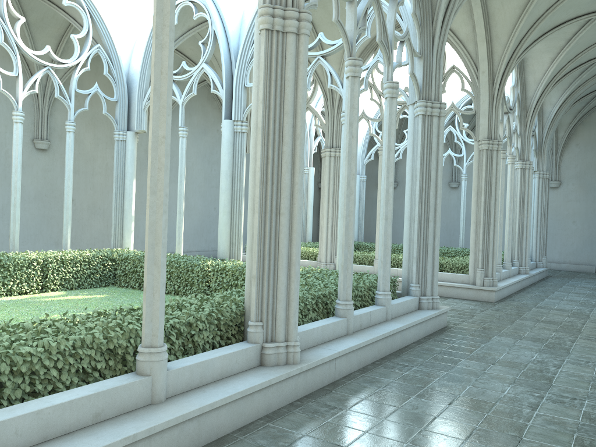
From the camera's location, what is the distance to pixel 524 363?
7.15m

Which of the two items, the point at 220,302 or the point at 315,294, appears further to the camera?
the point at 315,294

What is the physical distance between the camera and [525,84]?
16537 mm

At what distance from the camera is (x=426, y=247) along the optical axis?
9255mm

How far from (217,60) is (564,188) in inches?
658

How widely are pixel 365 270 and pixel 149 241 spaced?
11443 millimetres

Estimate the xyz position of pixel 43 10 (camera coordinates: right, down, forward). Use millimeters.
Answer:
(-7242, -6064, 14713)

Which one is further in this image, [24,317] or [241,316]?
[24,317]

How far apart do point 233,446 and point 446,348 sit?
4.57 metres

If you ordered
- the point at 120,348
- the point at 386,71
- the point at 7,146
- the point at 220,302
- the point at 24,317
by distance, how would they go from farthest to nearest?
the point at 7,146 > the point at 24,317 > the point at 386,71 > the point at 220,302 > the point at 120,348

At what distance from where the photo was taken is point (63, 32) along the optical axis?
15592 mm

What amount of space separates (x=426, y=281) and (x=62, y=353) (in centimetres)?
668

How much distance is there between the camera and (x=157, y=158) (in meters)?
4.16

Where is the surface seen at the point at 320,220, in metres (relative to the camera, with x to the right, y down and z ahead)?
(0.71, -0.10, 15.93)

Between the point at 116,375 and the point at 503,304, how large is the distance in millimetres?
10429

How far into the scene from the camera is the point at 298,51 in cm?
542

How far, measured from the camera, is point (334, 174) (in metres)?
15.6

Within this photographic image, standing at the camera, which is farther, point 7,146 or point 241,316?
point 7,146

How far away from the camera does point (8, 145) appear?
1554cm

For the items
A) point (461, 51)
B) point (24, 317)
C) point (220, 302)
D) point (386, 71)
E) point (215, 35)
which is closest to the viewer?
point (220, 302)

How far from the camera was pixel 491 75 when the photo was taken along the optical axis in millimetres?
12956

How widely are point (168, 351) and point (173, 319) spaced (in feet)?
1.16

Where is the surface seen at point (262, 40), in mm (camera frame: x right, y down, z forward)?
(-363, -1885, 5316)
